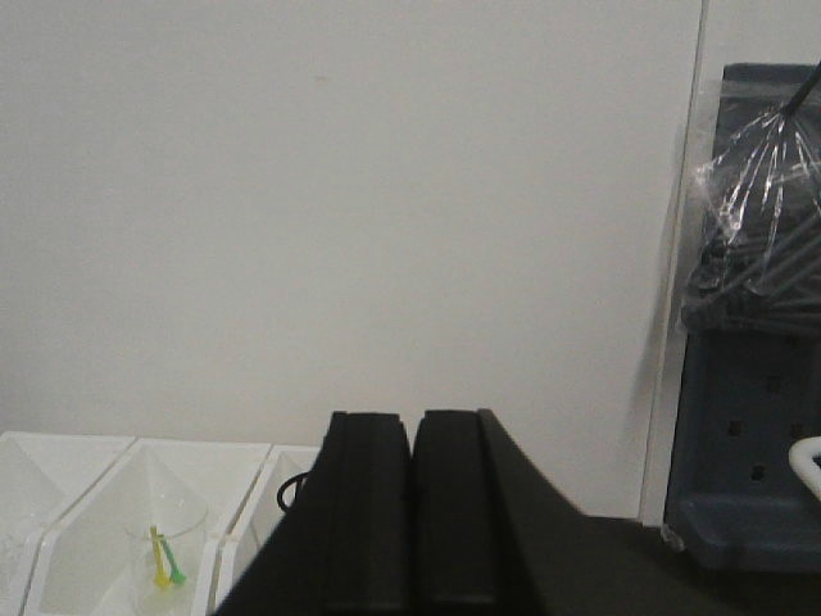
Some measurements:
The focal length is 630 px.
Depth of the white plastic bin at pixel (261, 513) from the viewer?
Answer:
24.7 inches
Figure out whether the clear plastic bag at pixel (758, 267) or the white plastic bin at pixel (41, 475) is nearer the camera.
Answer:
the clear plastic bag
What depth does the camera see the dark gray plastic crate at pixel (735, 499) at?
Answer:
29.5 inches
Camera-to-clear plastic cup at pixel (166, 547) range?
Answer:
23.4 inches
